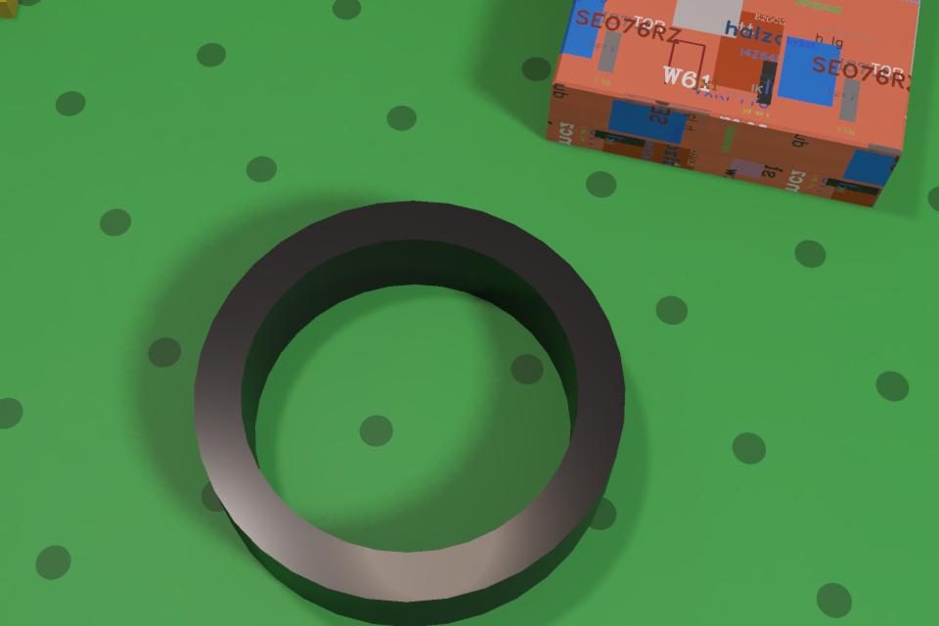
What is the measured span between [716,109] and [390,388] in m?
0.106

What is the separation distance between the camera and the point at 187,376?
0.332 m

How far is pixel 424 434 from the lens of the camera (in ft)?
1.068

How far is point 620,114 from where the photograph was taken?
0.343 meters

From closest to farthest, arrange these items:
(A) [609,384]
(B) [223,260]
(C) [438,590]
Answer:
1. (C) [438,590]
2. (A) [609,384]
3. (B) [223,260]

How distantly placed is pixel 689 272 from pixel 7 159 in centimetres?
18.1

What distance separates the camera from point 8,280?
342mm

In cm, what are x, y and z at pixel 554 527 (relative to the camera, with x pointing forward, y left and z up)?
(29.1, -1.8, -4.6)

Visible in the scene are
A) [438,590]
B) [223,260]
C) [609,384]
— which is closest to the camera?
[438,590]

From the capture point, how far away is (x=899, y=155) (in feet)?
1.081

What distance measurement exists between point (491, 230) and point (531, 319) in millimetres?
25

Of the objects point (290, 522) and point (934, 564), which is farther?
point (934, 564)

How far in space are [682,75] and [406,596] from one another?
5.76 inches

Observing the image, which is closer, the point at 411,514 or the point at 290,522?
the point at 290,522

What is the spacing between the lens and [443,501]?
1.045 feet

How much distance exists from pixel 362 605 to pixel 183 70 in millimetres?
161

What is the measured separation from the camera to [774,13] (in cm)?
34.7

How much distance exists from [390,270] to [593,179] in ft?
0.202

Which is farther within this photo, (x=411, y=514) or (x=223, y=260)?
(x=223, y=260)

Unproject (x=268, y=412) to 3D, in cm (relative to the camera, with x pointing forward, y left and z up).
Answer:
(32.8, 4.9, -2.4)

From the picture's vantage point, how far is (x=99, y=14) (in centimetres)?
37.8

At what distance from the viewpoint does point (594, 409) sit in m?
0.303

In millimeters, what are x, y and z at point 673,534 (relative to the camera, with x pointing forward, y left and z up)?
(315, -48, -52)
